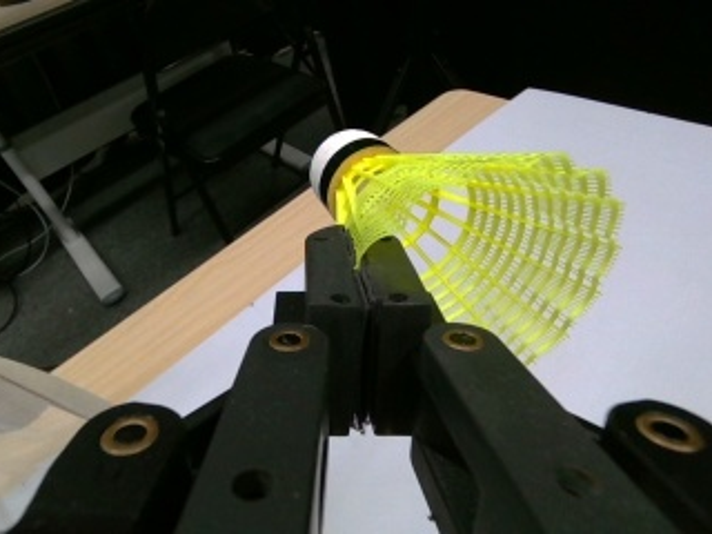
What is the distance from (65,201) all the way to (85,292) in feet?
1.385

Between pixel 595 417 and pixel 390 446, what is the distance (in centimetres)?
11.9

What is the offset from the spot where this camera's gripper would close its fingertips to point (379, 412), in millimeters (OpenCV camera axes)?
(4, 24, -26)

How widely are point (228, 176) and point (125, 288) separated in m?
0.527

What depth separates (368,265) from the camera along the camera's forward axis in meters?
0.098

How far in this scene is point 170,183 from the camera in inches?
48.33

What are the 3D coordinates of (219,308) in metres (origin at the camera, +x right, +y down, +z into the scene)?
(-0.120, 0.036, 0.413)

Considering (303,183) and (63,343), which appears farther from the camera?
(303,183)

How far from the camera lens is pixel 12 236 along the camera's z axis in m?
1.626

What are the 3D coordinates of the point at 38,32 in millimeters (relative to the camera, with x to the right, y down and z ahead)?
(-524, -389, 751)

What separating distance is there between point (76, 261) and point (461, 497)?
1647 millimetres

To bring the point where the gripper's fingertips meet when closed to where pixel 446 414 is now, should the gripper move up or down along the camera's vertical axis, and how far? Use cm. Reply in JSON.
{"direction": "down", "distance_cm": 1.9}

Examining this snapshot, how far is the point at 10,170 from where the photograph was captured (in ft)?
5.092

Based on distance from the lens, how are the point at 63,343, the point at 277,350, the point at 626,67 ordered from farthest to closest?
the point at 63,343 > the point at 626,67 > the point at 277,350

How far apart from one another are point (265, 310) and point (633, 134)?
1.226 feet

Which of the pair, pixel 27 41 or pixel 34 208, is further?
pixel 34 208

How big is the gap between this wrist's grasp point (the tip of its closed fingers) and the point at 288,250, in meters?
0.347

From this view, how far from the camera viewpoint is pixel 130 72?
1512mm

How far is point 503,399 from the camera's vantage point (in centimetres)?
6.3

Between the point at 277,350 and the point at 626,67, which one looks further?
the point at 626,67

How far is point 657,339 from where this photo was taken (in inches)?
12.58

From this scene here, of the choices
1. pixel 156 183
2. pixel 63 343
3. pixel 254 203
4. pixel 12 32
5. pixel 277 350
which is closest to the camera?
pixel 277 350

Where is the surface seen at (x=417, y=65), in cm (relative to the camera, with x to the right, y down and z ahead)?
(17.4, -58.5, 141.8)

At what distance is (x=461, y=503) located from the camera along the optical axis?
6.8cm

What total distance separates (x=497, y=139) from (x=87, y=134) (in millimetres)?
1375

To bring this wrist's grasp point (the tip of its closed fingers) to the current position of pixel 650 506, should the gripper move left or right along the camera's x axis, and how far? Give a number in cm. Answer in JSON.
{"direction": "right", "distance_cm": 2.8}

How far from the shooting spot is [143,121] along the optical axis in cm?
115.2
